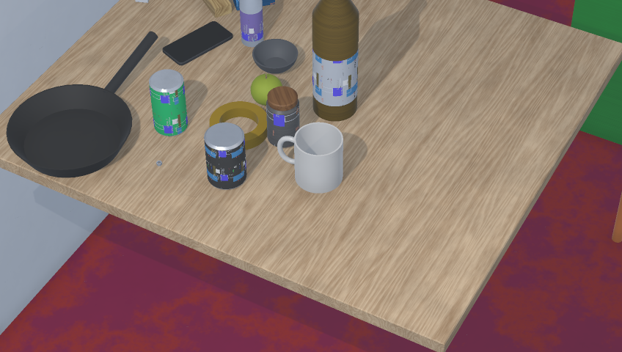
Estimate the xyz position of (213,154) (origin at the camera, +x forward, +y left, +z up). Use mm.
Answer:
(2538, 179, 39)

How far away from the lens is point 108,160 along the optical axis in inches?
103.22

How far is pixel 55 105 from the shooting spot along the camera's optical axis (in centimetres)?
274.5

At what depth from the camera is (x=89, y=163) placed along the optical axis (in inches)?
104.16

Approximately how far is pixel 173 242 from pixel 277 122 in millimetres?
1158

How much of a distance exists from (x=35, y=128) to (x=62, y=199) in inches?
33.03

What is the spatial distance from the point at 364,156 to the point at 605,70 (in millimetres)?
556

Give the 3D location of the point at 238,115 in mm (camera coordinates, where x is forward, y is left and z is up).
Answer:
(2738, 142, 119)

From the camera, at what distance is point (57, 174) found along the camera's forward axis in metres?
2.60

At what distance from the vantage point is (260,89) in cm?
272.4

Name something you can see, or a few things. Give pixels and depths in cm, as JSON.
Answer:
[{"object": "pan", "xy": [75, 124], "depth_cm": 272.4}, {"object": "can", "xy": [168, 102], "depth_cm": 263.5}]

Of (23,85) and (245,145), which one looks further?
(23,85)

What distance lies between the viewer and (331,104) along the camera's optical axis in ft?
8.85

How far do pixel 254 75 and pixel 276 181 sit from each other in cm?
30.8

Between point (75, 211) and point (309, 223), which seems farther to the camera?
point (75, 211)

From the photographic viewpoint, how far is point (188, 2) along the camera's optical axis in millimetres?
2998

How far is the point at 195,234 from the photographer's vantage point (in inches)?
99.26
